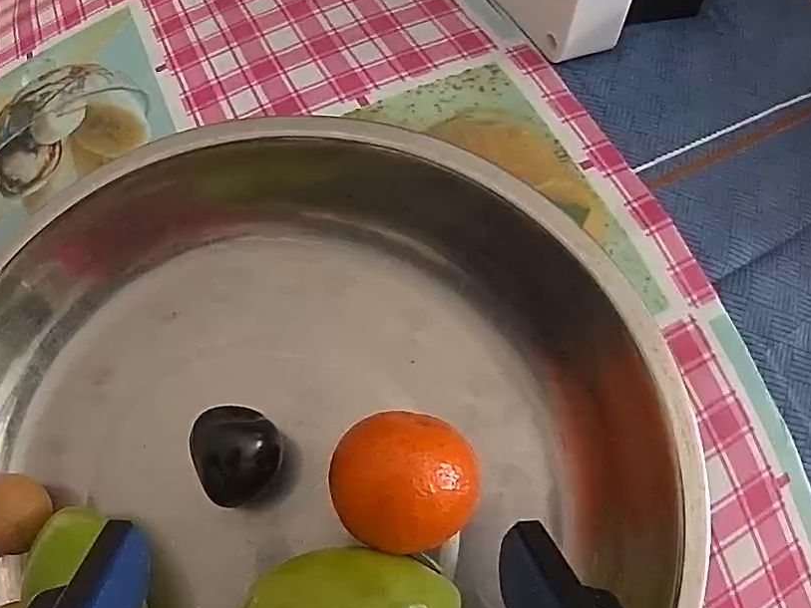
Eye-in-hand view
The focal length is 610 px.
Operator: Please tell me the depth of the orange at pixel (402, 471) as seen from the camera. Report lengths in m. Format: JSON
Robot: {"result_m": 0.138}
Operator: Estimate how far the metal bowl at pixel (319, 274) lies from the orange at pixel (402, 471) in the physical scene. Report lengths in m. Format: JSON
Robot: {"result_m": 0.076}
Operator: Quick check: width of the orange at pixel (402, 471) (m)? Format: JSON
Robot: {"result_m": 0.036}
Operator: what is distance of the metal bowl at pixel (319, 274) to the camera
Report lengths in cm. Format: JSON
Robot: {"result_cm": 18.9}
